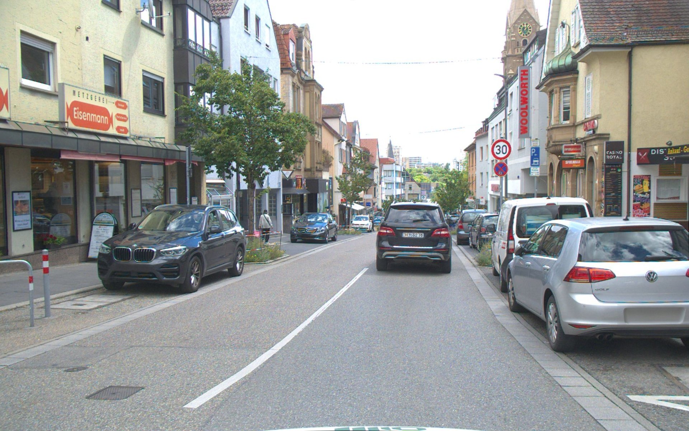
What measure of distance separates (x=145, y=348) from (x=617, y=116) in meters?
20.5

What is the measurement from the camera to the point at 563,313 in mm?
6493

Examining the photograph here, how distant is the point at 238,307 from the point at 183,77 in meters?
14.4

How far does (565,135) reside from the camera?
25.8 metres

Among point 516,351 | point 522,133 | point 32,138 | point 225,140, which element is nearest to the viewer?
point 516,351

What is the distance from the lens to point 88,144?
14.4m

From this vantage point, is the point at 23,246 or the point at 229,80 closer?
the point at 23,246

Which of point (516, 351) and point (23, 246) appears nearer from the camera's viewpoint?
point (516, 351)

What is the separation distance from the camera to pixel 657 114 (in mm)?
21959

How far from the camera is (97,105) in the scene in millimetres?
14943

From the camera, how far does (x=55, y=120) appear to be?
1342 cm

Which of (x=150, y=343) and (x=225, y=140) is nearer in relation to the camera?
(x=150, y=343)

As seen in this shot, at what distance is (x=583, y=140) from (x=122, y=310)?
2053 centimetres

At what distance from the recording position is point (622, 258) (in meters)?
6.02

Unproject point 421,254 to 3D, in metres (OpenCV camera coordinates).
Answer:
(1.70, 0.96, 13.75)

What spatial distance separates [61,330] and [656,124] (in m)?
21.5

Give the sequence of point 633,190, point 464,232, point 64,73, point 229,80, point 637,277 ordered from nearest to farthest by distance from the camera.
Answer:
point 637,277
point 64,73
point 229,80
point 633,190
point 464,232

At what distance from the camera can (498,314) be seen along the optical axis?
352 inches

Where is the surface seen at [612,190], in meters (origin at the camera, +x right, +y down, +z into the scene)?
(9.96, -0.79, 22.05)

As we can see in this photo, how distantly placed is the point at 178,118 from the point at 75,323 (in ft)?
47.7

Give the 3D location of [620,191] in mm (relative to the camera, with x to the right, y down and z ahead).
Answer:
(10291, -719, 22011)

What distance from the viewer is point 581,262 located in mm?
6289

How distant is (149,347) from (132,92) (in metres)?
13.8
